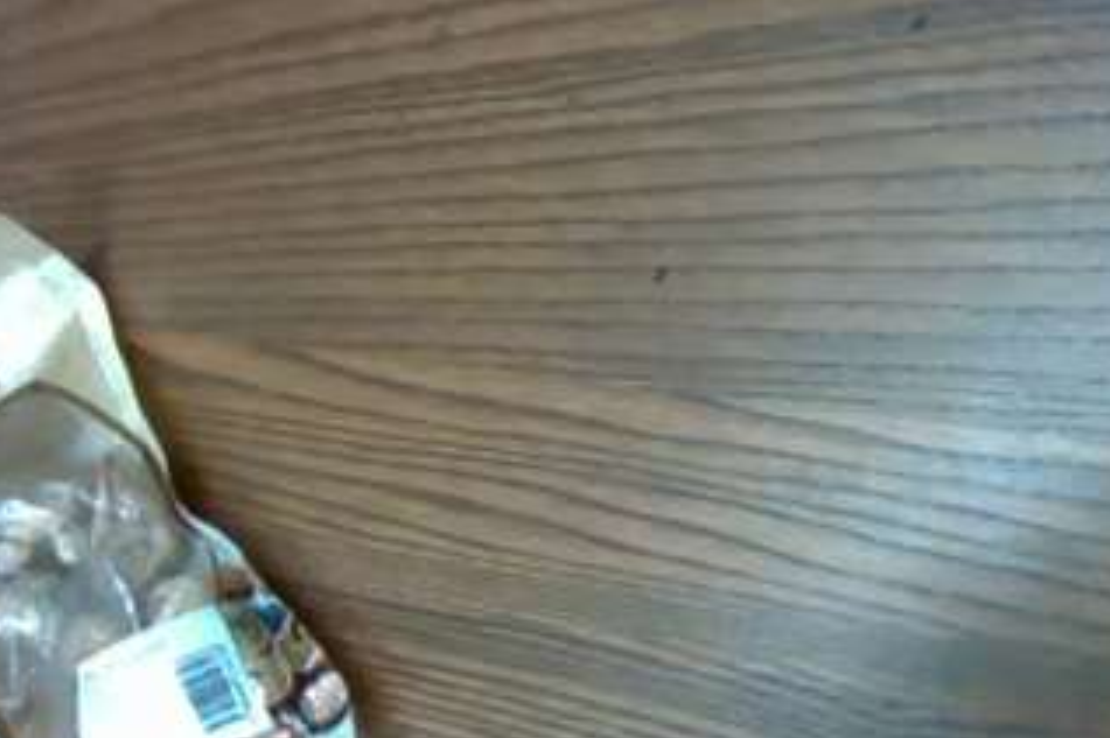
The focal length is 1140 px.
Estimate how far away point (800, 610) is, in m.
0.30
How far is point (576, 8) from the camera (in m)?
0.33
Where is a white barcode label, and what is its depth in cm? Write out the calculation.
Location: (166, 687)
Endpoints: (80, 737), (239, 664)
Span in the image = √((239 − 80)² + (737 − 664)²) = 175 px
Real span ≈ 5.1 cm
Depth = focal length × real span ÷ span in the image = 1140 × 5.1 ÷ 175 = 33.2 cm
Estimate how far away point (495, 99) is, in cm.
34.0
